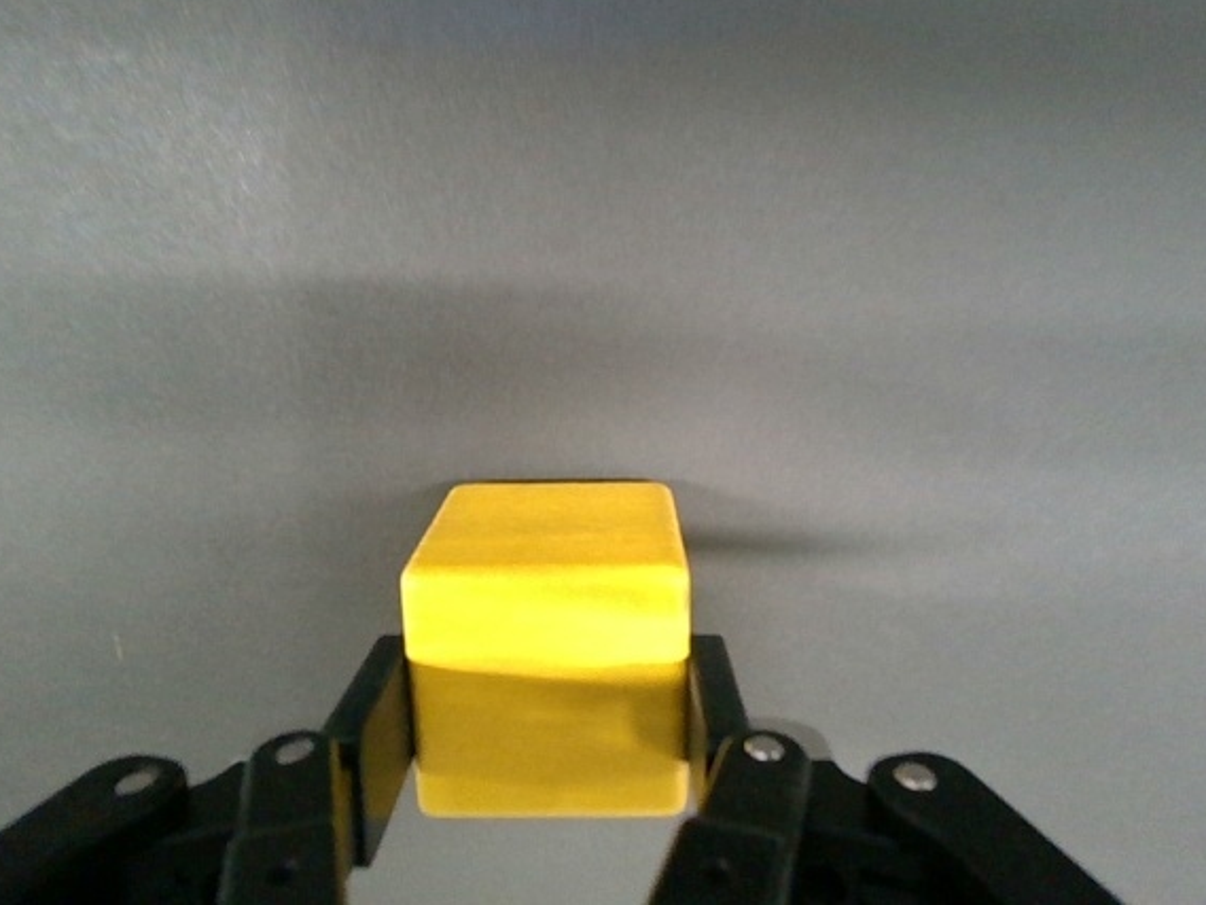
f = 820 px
How wide is the block near 545,619 where the fingers would close on it? Answer: Side to side, the width of the block near 545,619 is about 50 millimeters.
depth of the block near 545,619 Answer: The distance from the camera to the block near 545,619 is 144 millimeters.
